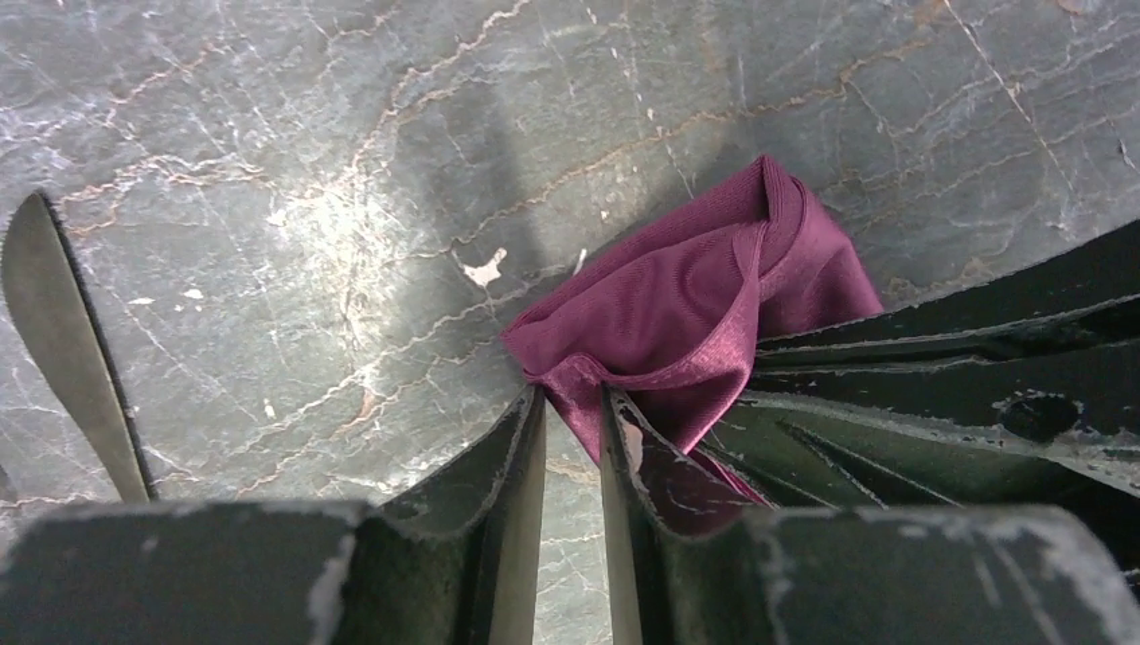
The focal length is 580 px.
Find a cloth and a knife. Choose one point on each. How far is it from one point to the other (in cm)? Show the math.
Cloth: pixel (738, 269), depth ~ 12.9 cm
Knife: pixel (49, 309), depth ~ 12.4 cm
Offset in the image plane ~ 15.0 cm
Depth offset = 12.9 - 12.4 = 0.5 cm
Distance = sqrt(offset in the image plane**2 + depth offset**2) = sqrt(15.0**2 + 0.5**2) = 15.0 cm
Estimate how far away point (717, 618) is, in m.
0.042
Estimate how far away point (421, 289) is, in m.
0.137
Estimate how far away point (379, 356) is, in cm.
14.1
